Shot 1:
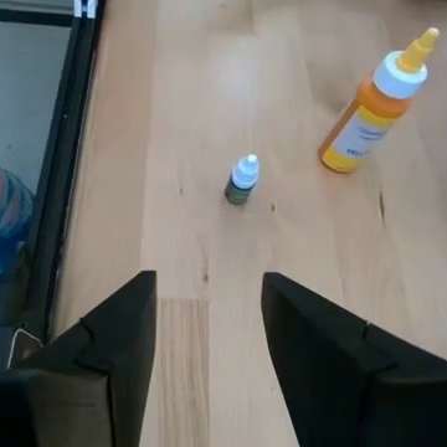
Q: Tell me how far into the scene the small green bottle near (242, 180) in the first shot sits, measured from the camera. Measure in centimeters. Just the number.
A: 27.5
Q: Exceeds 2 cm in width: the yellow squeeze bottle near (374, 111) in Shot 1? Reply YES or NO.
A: YES
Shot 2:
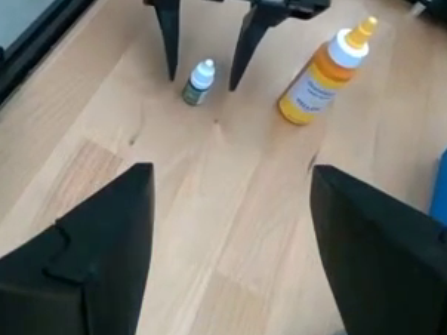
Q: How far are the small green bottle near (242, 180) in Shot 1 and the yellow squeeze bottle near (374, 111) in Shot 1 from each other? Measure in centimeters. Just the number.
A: 9.7
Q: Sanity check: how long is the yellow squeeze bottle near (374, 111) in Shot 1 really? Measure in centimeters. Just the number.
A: 11.4
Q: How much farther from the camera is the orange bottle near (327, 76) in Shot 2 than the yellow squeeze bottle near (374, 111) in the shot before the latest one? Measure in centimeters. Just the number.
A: 10.7
